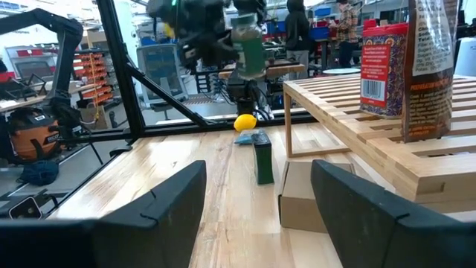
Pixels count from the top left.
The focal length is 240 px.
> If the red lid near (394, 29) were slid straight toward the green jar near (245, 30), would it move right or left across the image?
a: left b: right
a: left
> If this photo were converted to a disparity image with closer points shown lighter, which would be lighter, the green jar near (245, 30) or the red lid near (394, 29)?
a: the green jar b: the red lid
b: the red lid
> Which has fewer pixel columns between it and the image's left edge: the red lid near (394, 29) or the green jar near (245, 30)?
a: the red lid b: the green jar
b: the green jar
